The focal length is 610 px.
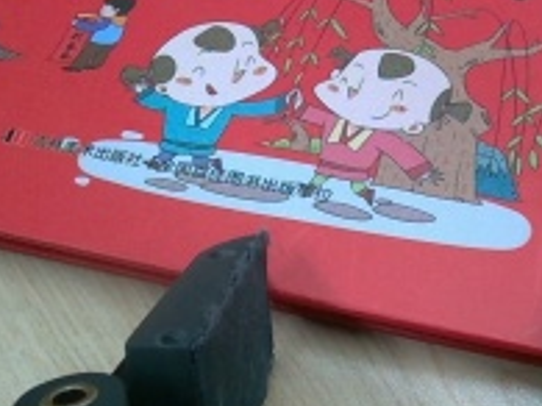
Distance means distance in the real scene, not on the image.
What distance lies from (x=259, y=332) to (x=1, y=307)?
6.6 cm

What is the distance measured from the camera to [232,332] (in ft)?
0.25

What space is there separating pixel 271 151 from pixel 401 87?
2.9 centimetres

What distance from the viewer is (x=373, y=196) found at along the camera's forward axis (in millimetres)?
103

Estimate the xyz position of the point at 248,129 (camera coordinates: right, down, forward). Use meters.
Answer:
(-0.004, -0.014, 0.119)

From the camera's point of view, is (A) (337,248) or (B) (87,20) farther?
(B) (87,20)

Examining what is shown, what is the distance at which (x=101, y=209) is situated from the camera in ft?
0.37

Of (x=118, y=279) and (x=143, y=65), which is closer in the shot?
(x=118, y=279)

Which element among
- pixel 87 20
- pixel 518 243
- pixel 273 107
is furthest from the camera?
pixel 87 20

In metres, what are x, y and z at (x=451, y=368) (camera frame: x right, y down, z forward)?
(0.030, 0.028, 0.096)

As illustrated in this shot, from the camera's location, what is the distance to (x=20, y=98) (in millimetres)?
139

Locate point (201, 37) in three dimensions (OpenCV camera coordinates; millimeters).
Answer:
(-14, -36, 141)

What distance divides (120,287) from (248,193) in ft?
0.09

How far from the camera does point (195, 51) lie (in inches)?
5.45

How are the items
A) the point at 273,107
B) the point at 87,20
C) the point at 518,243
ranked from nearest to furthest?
1. the point at 518,243
2. the point at 273,107
3. the point at 87,20

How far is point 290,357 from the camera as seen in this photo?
0.11 meters

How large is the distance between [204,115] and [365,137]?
0.107 feet

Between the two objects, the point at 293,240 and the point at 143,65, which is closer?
the point at 293,240

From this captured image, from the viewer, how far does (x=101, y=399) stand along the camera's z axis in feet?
0.21

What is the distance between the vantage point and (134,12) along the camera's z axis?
15.1 cm

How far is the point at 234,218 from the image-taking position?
0.349 ft

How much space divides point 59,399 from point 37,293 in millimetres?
67

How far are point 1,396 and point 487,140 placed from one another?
0.10 meters
